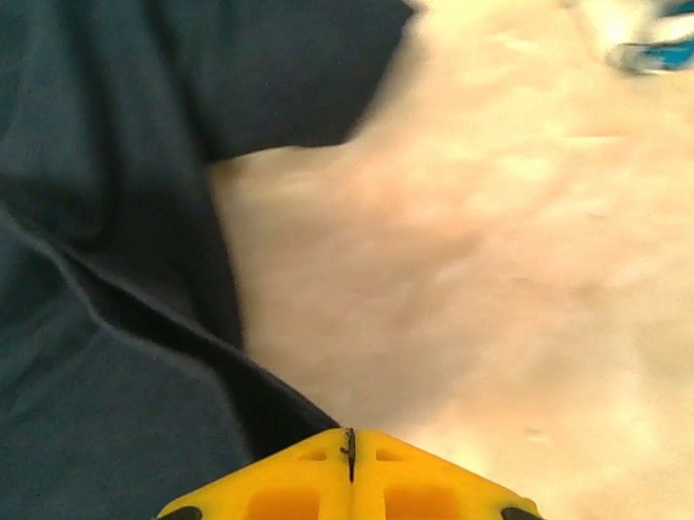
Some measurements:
Query: Estimate depth: point (339, 498). Use inches. Number only.
Result: 2.5
Query: Point (581, 47) is how far from the camera? Use inches. Number only.
Result: 8.6
Query: Estimate how far from the lens point (408, 181) is. Use inches. Number only.
Result: 8.5
Query: Estimate depth: point (87, 467). Use inches. Number only.
Result: 7.9
